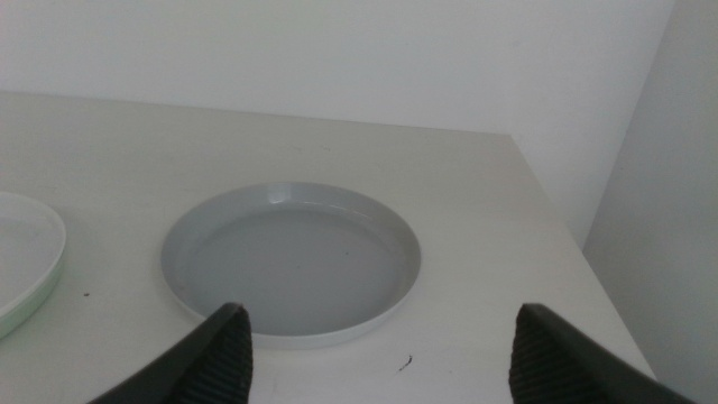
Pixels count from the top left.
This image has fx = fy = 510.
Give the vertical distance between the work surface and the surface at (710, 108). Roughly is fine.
Relative to the work surface, the height of the surface at (710, 108) is 4 inches.
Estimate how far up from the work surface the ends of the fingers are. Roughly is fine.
The tool tip's height over the work surface is 6 inches.
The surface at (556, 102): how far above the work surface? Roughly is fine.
Relative to the work surface, the height of the surface at (556, 102) is 2 inches.
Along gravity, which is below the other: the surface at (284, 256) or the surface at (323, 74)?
Of the surface at (284, 256) and the surface at (323, 74), the surface at (284, 256) is lower.
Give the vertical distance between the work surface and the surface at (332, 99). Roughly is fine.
The surface at (332, 99) is 1 inch above the work surface.
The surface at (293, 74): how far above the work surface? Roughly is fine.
The surface at (293, 74) is 2 inches above the work surface.
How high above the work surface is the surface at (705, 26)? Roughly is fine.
The surface at (705, 26) is 6 inches above the work surface.
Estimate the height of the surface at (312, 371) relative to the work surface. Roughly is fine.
Measured up from the work surface, the surface at (312, 371) is at 0 inches.
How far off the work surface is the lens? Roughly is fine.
The camera is 10 inches above the work surface.
